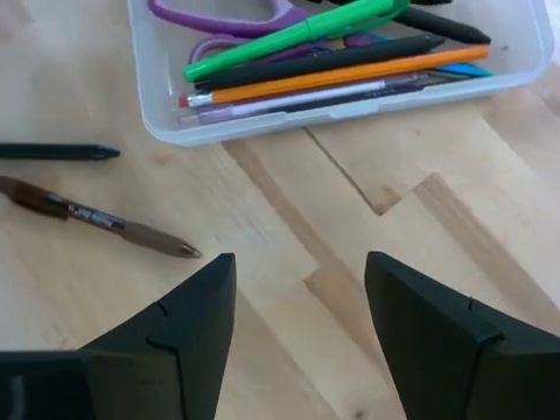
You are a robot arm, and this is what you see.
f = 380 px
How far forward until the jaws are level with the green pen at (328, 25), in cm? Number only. 14.0
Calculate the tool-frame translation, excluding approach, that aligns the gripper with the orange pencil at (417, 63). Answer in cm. right 7.1, then up 5.8
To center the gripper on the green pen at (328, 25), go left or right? right
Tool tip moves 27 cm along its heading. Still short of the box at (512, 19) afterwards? No.
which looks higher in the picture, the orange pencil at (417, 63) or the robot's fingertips The orange pencil at (417, 63).
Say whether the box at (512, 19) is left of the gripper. No.
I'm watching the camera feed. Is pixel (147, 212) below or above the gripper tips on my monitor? Above.
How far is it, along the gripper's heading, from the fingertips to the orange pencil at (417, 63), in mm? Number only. 139
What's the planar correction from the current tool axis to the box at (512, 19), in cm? right 12.5, then up 8.2
